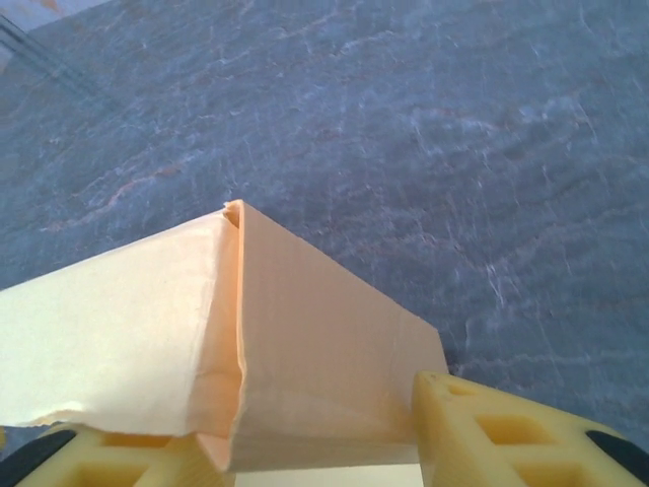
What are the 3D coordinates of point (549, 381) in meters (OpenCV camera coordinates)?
(0.081, 0.052, 0.144)

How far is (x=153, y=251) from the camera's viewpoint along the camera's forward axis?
0.079m

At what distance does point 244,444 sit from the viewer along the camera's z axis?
64 mm

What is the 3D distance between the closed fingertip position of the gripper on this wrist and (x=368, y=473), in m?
0.086

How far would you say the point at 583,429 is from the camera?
64mm

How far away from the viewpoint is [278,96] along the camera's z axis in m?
0.278

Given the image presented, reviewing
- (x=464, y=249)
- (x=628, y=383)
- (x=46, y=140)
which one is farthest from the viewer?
(x=46, y=140)

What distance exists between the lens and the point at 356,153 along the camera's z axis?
22.6cm

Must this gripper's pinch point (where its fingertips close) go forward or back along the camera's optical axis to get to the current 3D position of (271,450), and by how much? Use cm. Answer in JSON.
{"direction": "back", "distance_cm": 2.5}

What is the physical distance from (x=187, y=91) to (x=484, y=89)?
24.6 cm

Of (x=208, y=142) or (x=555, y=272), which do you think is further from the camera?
(x=208, y=142)

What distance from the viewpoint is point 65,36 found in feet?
1.772

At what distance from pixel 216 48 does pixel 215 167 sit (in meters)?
0.134

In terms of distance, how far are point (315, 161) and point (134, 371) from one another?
187mm

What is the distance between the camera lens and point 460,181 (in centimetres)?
19.1

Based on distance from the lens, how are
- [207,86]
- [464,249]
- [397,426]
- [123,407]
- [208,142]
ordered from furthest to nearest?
[207,86], [208,142], [464,249], [397,426], [123,407]

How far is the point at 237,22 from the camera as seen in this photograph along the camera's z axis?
0.343 metres

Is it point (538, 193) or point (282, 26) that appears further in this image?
point (282, 26)

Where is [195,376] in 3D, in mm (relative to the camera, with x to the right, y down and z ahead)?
(-21, 22, 62)

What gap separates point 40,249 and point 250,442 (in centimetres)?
37.5

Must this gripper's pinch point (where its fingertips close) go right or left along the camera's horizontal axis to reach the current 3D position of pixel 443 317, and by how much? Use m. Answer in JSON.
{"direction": "right", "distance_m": 0.049}

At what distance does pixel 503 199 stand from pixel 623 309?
0.206 feet

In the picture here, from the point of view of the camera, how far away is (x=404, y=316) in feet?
0.399

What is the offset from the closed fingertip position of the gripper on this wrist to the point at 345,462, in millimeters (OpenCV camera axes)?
(3, 14, -6)

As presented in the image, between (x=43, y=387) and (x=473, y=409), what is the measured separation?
79 millimetres

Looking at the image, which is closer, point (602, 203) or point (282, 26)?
point (602, 203)

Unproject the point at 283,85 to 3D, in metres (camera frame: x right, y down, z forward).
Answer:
(-0.032, -0.110, 0.281)
